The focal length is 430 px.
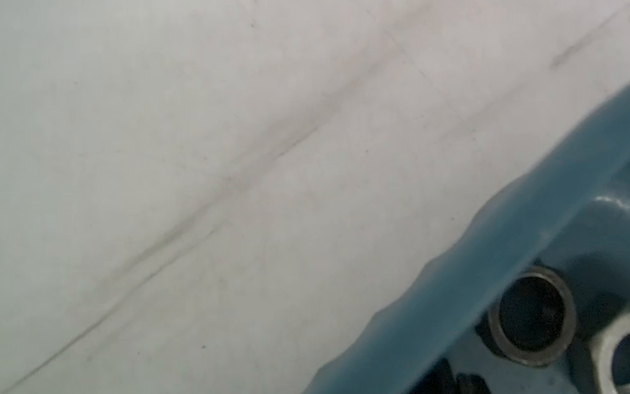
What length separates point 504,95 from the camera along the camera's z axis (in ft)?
0.338

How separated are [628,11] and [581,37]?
0.015m

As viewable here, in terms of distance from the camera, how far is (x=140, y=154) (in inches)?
4.35

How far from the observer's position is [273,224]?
0.356ft

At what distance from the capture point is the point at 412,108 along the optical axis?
105 millimetres

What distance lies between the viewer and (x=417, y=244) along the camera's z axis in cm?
10.6

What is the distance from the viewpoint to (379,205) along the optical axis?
0.106 metres

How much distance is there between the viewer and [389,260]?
0.349ft

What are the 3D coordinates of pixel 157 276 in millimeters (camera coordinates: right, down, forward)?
(-35, 17, 111)

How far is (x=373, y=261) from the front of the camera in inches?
4.20

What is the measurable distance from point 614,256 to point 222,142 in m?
0.099

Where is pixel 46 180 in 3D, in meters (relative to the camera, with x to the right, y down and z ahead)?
(-0.060, -0.004, 0.112)

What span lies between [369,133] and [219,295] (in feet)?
0.165

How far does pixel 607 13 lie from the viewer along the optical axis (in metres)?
0.100

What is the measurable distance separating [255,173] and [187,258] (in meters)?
0.024

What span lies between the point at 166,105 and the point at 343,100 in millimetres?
42

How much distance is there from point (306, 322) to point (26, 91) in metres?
0.083

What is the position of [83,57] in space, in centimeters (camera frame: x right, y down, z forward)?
(-5.3, -3.1, 11.1)
